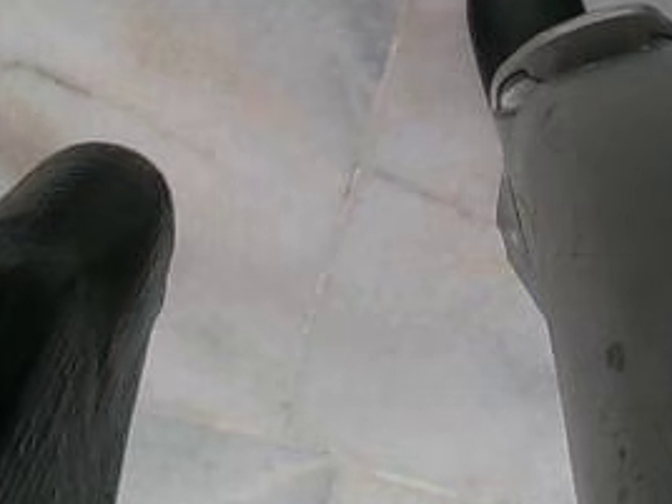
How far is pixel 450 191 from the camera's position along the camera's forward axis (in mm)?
603

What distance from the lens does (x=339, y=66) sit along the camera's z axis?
0.579 metres

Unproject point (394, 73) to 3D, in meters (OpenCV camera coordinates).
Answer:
(0.035, -0.102, 0.576)

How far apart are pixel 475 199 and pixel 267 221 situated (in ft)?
0.411

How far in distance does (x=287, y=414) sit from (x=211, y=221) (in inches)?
5.30

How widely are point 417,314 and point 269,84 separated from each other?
16.7 centimetres

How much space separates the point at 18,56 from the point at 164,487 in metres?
0.282

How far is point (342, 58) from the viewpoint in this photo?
0.578m

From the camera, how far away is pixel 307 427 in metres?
0.655

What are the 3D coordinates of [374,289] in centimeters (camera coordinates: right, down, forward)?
(2.6, 2.3, 62.5)

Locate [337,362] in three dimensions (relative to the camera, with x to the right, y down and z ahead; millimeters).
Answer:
(3, 68, 641)

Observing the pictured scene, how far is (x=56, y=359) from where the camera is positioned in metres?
0.071

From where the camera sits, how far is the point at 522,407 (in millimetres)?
634

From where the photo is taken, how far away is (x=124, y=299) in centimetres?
8.5

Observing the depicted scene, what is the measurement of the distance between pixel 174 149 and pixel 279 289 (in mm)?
107

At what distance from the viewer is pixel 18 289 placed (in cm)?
7.3

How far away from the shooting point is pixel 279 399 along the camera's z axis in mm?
652
